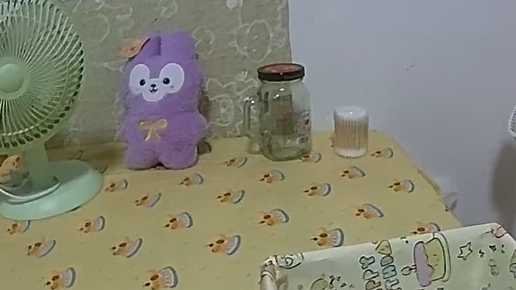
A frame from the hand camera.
<question>Judging by the image, how wide do you think the purple plush toy located at 164,125 is in centimeters? No need to be exact. Digits only.</question>
<answer>12</answer>
